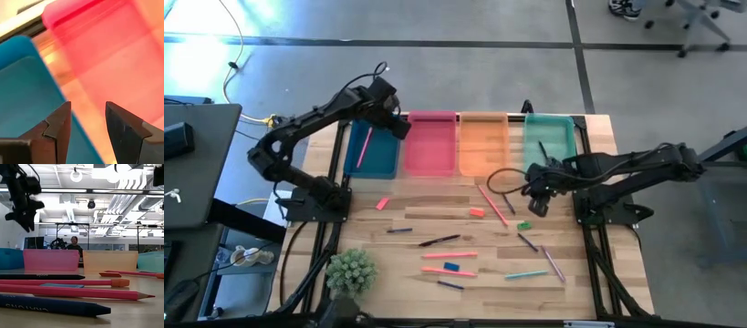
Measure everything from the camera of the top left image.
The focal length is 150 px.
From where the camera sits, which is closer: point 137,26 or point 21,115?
point 21,115

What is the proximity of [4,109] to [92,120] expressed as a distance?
0.479 ft

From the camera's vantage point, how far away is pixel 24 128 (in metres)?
0.239

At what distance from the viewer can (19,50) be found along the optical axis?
21.4 cm

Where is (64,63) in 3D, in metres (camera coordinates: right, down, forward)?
(-0.030, -0.031, 0.253)

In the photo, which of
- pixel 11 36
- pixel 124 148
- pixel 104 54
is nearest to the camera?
pixel 124 148

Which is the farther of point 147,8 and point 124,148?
point 147,8

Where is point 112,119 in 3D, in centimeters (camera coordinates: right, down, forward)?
(1.8, 2.3, 9.0)

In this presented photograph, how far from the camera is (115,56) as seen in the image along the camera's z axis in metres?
0.267

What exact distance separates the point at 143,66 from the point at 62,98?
15.7cm

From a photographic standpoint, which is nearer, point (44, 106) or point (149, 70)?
point (44, 106)

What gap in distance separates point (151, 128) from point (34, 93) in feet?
0.679

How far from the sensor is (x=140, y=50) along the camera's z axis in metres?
0.274

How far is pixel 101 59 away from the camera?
0.263 m

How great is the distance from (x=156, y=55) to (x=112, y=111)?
0.766ft

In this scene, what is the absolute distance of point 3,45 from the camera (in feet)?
0.588

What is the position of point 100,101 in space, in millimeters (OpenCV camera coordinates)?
(32, 34, 260)

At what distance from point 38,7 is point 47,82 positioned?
12.1 centimetres

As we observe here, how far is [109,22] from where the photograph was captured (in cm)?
26.7

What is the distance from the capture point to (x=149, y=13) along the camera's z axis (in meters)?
0.271

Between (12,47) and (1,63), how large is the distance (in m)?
0.042

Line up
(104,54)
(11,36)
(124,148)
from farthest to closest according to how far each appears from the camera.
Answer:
(104,54)
(11,36)
(124,148)

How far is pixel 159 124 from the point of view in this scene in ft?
0.896
